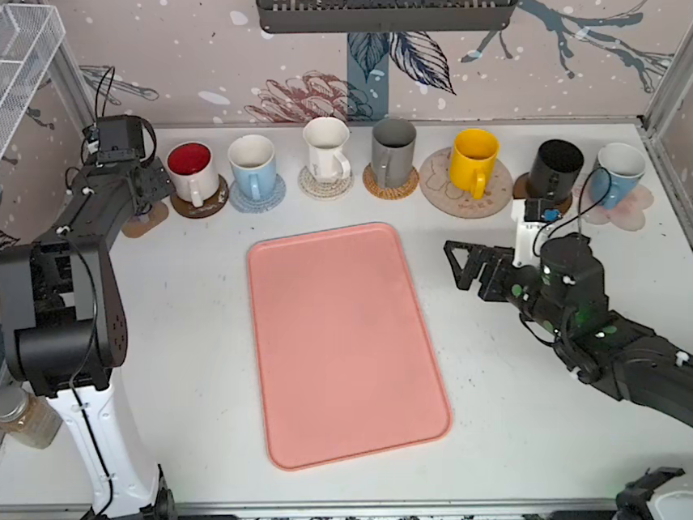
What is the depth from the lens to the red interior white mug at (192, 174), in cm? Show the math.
Edge pixels: (186, 140), (199, 208)
Actual span ≈ 13.2 cm
Span in the image = √((199 − 186)² + (208 − 140)²) = 69 px
Focal length ≈ 590 px
Distance from the camera = focal length × actual span / span in the image = 590 × 13.2 / 69 = 112.9 cm
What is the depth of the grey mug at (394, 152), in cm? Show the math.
Edge pixels: (394, 117), (394, 188)
Actual span ≈ 13.0 cm
Span in the image = 188 − 117 = 71 px
Distance from the camera = focal length × actual span / span in the image = 590 × 13.0 / 71 = 108.0 cm
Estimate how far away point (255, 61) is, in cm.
117.0
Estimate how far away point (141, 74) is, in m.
1.18
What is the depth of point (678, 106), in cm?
120.0
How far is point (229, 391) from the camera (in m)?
0.88
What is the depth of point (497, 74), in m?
1.20
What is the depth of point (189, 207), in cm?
107.2
